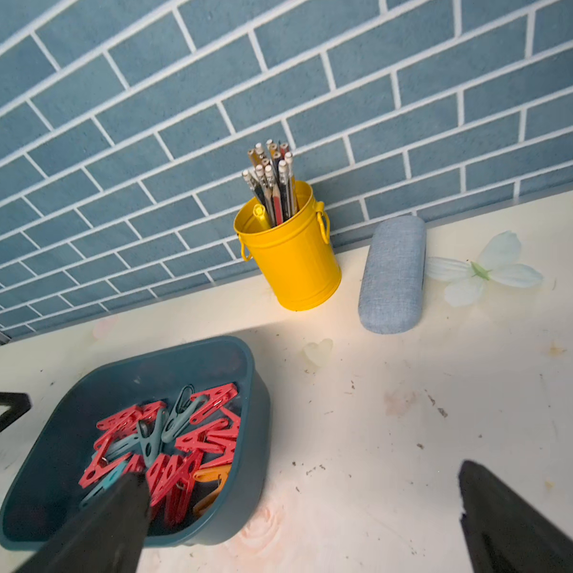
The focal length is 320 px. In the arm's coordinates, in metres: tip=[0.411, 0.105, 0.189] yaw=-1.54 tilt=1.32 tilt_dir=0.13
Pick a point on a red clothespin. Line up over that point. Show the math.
Red clothespin: pixel (225, 392)
Going straight down, the gripper lands: below the image
Offset right in the image ≈ -0.148 m
Offset up in the image ≈ 0.158 m
Image right, in the arm's axes = (cos(yaw), sin(yaw)) = (cos(-1.54), sin(-1.54)) = (0.031, -1.000)
Image up, in the arm's axes = (-sin(yaw), cos(yaw)) = (1.000, 0.031)
Move = offset right × image right + offset up × image up = -0.148 × (0.031, -1.000) + 0.158 × (1.000, 0.031) = (0.153, 0.153) m
Target = tip + move = (0.411, 0.105) + (0.153, 0.153) = (0.564, 0.258) m
Length of the move = √(0.153² + 0.153²) = 0.216 m
Lined up before moving (within 0.02 m)? 0.216 ≥ 0.02, so no
